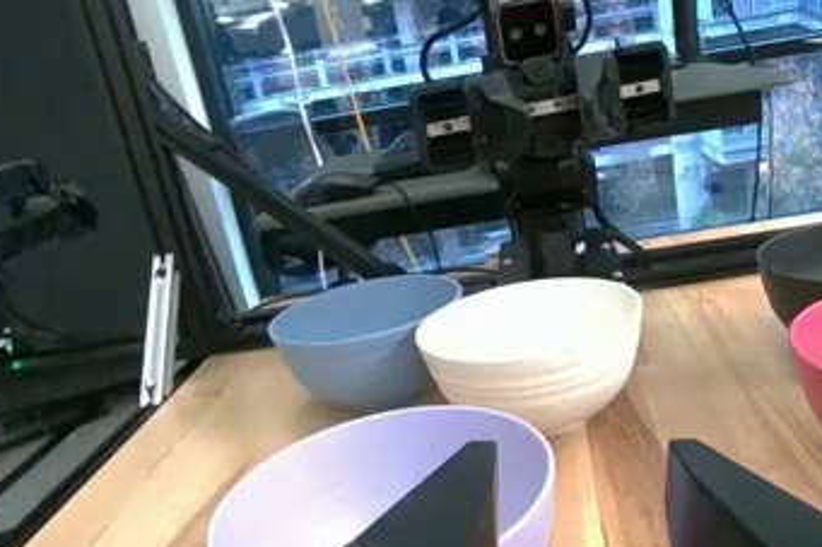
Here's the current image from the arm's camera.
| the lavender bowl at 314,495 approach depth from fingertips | 0.233 m |
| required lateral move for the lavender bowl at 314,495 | left |
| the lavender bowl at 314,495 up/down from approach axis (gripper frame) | down 0.148 m |
